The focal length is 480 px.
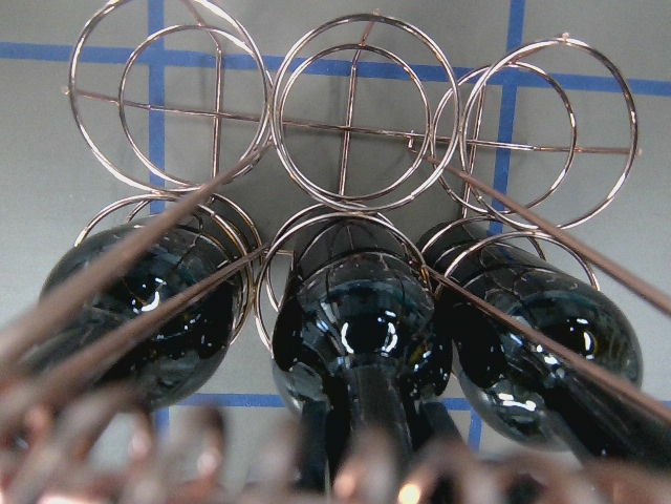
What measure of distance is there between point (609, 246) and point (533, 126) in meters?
0.106

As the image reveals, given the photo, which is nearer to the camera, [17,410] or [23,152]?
[17,410]

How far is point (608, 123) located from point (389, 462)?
318mm

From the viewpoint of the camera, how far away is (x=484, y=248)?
0.841 feet

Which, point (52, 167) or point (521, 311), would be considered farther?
point (52, 167)

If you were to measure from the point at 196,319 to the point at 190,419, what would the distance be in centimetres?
20.6

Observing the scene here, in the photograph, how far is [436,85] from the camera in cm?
32.7

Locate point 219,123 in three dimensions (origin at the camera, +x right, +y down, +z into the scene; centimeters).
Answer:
(-8.2, -8.4, 32.4)

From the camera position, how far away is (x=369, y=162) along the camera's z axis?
13.16 inches

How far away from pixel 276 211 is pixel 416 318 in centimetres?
18.0

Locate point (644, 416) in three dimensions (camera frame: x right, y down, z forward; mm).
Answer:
(93, 52, 148)

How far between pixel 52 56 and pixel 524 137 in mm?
319

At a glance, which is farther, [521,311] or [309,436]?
[521,311]

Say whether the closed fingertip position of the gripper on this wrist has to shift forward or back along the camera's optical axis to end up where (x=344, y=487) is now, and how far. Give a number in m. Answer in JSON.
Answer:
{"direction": "back", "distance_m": 0.054}

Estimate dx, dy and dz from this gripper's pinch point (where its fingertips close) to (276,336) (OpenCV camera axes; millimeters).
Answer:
(-37, -25, 34)

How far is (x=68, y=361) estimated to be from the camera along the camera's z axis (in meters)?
0.144

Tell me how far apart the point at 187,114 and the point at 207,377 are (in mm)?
192

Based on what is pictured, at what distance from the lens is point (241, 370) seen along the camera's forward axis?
0.356 meters

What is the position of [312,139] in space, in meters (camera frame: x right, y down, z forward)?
(-0.020, -0.075, 0.330)

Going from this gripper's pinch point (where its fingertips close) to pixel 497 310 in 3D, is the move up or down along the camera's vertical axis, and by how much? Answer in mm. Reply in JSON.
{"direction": "up", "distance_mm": 35}

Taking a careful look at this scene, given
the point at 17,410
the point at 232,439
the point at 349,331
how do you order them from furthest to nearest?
the point at 232,439 → the point at 349,331 → the point at 17,410

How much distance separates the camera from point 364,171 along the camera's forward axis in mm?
335

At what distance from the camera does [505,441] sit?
0.378 metres

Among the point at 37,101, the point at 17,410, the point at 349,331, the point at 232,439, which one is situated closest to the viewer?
the point at 17,410

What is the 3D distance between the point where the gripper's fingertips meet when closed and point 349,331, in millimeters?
34

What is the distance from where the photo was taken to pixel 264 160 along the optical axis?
32.9 cm

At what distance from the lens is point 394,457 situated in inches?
4.43
